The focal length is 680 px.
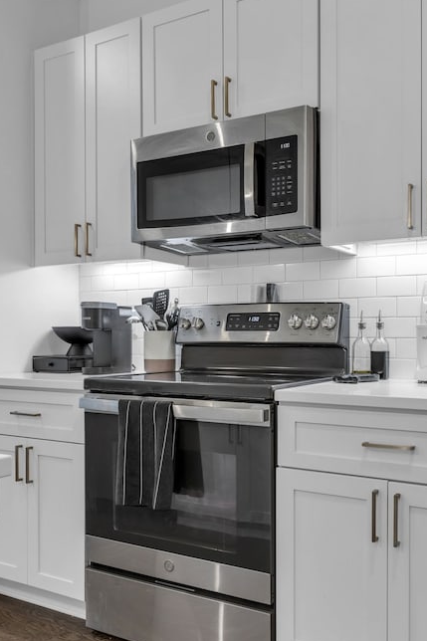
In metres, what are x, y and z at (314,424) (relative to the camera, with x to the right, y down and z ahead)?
(0.31, 0.32, 2.10)

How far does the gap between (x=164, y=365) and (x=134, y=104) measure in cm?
114

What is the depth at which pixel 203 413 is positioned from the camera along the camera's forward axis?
7.50ft

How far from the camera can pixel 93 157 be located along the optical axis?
3148 mm

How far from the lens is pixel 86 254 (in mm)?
3163

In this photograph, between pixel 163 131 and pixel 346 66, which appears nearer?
pixel 346 66

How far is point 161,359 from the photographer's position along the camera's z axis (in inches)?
121

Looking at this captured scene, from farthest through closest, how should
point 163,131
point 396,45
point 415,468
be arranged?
point 163,131 > point 396,45 > point 415,468

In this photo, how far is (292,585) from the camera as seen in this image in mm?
2117

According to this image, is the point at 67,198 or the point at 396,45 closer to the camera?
the point at 396,45

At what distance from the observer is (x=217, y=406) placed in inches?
88.7

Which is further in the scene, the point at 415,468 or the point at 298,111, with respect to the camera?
the point at 298,111

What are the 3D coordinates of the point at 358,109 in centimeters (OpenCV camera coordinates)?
(51, -73, 239)

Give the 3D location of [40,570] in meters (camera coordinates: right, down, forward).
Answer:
(-0.71, 1.02, 2.80)

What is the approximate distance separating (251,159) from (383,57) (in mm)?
575

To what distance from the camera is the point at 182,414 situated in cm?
234

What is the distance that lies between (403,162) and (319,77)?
1.53ft

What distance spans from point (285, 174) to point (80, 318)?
1.61 meters

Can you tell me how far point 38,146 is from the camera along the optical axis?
3.37 meters

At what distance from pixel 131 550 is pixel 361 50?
1.95 metres

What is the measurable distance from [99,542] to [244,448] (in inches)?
30.2

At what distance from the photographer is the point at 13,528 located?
289 cm

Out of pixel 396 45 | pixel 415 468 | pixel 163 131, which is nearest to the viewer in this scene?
pixel 415 468
